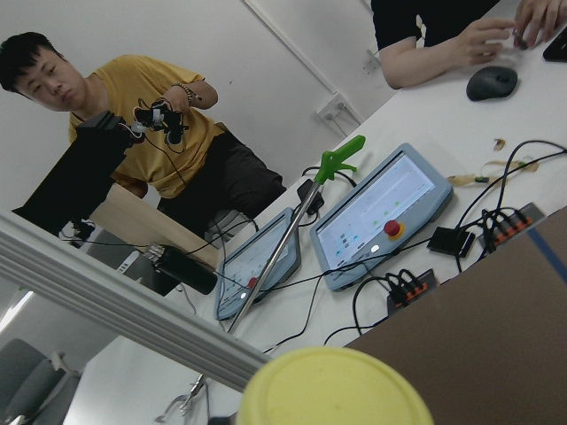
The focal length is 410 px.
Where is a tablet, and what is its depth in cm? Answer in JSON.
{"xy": [404, 194], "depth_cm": 79.4}
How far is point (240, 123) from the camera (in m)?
2.396
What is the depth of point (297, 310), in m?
0.883
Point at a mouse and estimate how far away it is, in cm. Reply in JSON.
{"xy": [491, 81], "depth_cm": 79.4}
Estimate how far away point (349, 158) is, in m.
1.079
